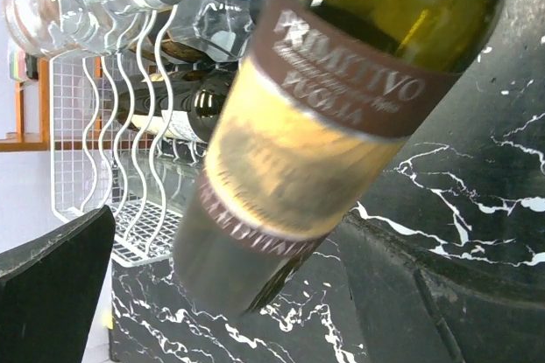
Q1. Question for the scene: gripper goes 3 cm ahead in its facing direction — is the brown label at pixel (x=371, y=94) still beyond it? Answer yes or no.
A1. no

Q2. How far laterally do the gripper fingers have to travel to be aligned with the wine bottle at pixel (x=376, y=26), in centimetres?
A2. right 4.5 cm

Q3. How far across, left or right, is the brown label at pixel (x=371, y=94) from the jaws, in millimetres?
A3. right 47 mm

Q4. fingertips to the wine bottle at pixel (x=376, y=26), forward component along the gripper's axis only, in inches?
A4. 0.8 in

